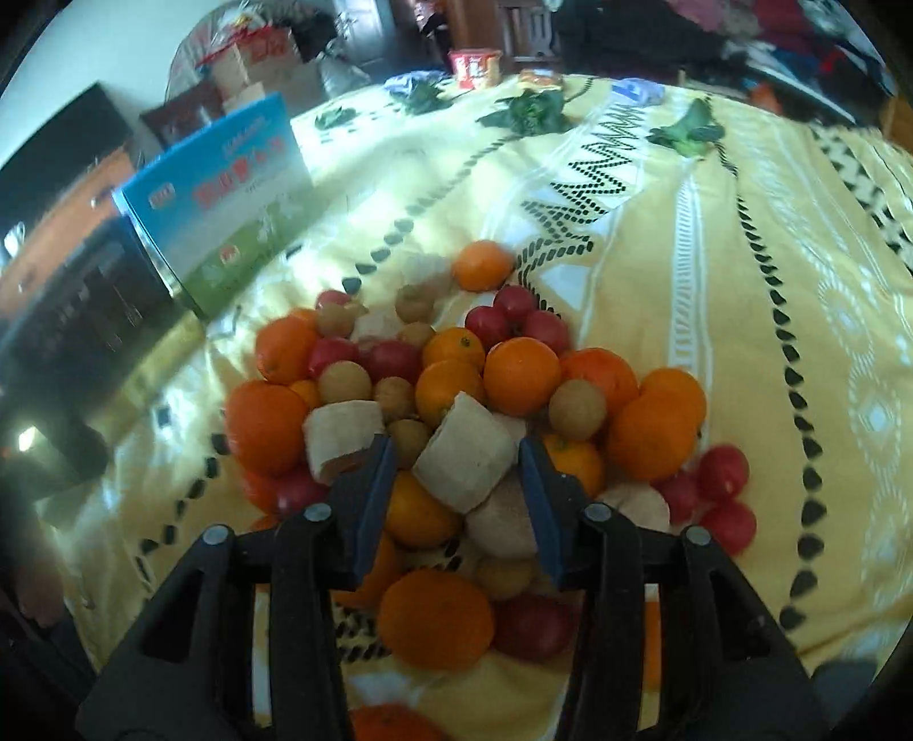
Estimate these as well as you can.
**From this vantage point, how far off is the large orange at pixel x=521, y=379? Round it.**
14 centimeters

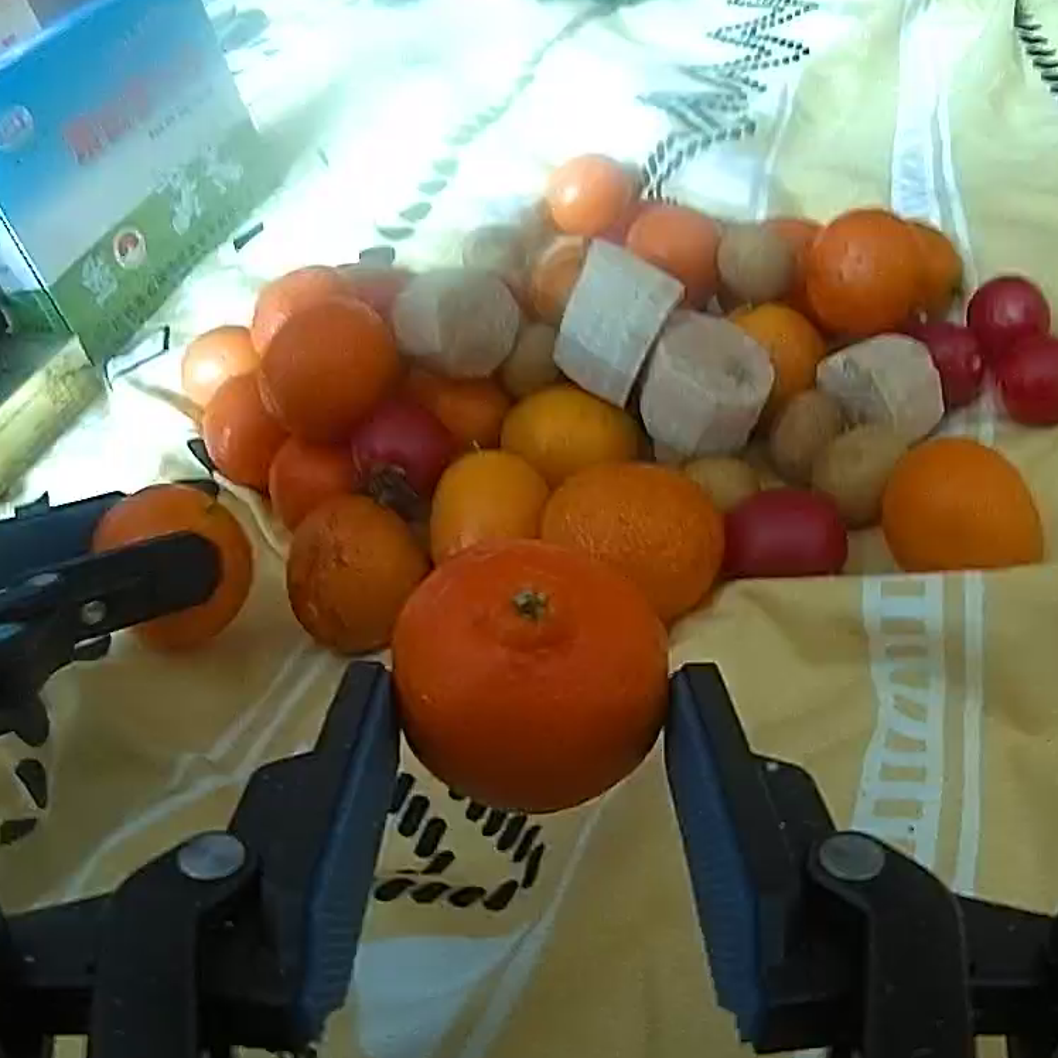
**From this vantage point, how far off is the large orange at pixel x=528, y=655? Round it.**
11 centimeters

